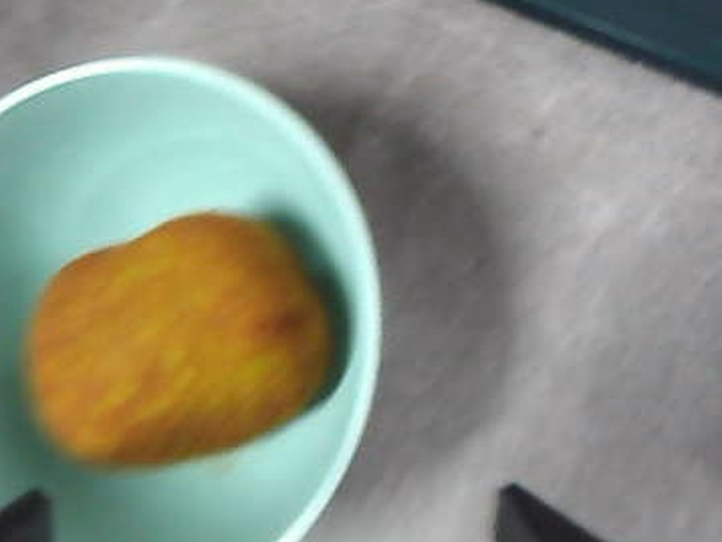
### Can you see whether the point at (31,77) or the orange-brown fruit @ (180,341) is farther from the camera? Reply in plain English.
The point at (31,77) is the farther one.

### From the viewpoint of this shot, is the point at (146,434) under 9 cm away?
no

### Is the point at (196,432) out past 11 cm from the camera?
yes

